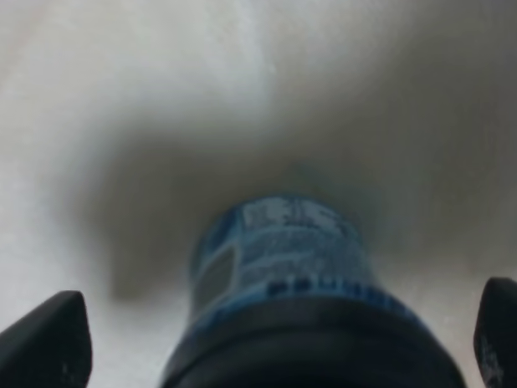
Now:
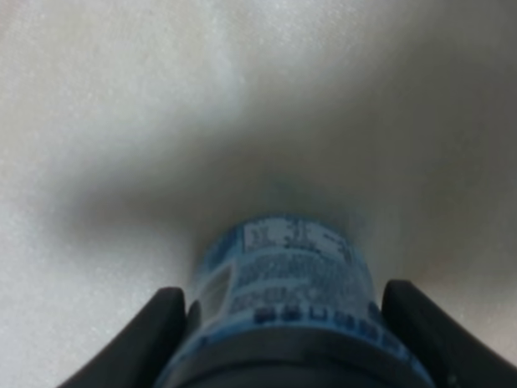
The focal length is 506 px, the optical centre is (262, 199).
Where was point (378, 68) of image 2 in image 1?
[382, 65]
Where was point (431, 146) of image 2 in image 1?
[429, 143]
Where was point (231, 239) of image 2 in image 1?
[233, 223]
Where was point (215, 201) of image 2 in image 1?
[218, 186]
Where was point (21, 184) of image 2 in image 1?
[27, 160]
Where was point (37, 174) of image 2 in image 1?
[44, 151]
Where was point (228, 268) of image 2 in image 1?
[231, 247]
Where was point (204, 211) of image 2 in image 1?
[207, 195]
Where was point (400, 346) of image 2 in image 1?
on the gripper
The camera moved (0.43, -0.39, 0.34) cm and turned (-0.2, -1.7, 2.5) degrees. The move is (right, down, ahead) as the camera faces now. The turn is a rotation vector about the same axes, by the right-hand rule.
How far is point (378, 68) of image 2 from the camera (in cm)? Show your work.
Match in image 1: (382, 65)
Lens distortion: small
With the camera's turn undone = (382, 65) rotated by (0.2, 1.7, -2.5) degrees = (392, 57)
Disparity in x = 392 - 378 = 14 px
Pixels from centre = 392 - 262 = 130 px
Depth = (focal length · move right - pixels from centre · move ahead) / disparity = (506 · 0.43 - 130 · 0.34) / 14 = (217.58 - 44.2) / 14 = 173.38 / 14 = 12.4 cm
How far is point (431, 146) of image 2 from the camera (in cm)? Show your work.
Match in image 1: (429, 143)
Lens distortion: small
With the camera's turn undone = (429, 143) rotated by (0.2, 1.7, -2.5) degrees = (443, 133)
Disparity in y = 133 - 146 = -13 px
Pixels from centre = 133 - 199 = -66 px
Depth = (focal length · move down - pixels from centre · move ahead) / disparity = (506 · (-0.39) - (-66) · 0.34) / (-13) = (-197.34 - (-22.44)) / (-13) = -174.9 / (-13) = 13.5 cm
